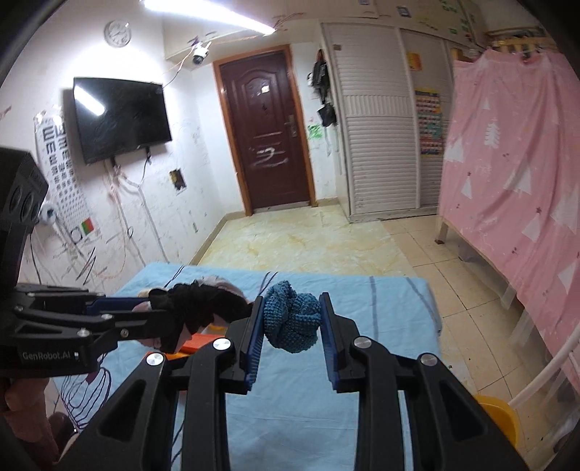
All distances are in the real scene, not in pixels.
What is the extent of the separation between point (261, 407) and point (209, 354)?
0.158 metres

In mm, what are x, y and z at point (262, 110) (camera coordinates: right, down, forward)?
(-321, -1552, 2183)

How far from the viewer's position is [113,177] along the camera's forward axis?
96.9 centimetres

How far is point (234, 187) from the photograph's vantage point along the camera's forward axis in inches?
103.45

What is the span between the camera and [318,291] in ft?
1.029

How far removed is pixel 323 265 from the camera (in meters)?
1.654

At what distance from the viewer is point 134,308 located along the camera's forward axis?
129 mm

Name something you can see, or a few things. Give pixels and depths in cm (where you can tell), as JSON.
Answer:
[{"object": "tiled floor", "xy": [308, 239], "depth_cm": 200.7}, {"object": "balled blue knit sock", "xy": [292, 319], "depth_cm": 10.5}, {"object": "yellow bucket", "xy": [497, 417]}]

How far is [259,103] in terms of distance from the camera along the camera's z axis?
2.136m

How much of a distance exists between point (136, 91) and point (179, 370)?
1.785 metres

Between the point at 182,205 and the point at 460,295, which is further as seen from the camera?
the point at 182,205

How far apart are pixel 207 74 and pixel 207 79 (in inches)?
2.38

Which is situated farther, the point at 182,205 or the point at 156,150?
the point at 182,205

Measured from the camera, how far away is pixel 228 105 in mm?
2116

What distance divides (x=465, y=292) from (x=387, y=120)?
154.4cm

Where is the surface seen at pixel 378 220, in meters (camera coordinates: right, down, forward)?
(0.879, -0.268, 2.105)

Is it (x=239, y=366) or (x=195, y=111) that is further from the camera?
(x=195, y=111)

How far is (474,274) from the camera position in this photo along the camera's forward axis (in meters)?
1.175
